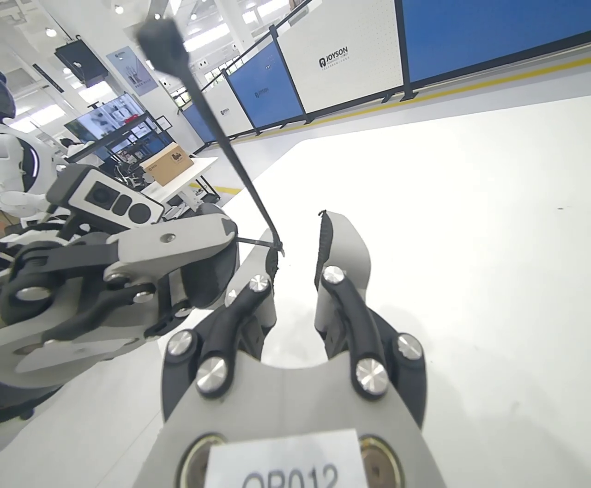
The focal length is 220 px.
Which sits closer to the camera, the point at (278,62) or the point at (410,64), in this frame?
point at (410,64)
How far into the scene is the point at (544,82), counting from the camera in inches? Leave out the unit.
50.4
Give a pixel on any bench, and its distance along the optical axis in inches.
(438,208), 9.8 inches
